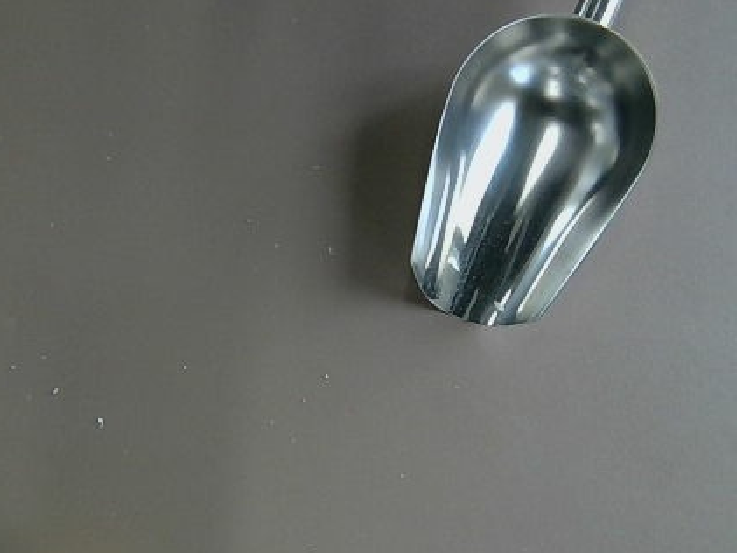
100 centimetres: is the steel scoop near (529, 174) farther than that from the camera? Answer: No
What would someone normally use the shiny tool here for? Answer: It is used for picking up and transferring loose dry goods such as flour, grains or ice.
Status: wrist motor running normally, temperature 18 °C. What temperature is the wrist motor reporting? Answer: 18 °C
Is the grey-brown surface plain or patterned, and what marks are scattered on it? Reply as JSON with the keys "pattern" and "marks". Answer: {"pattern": "plain", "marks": "small pale specks"}
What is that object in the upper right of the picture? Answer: A metal scoop
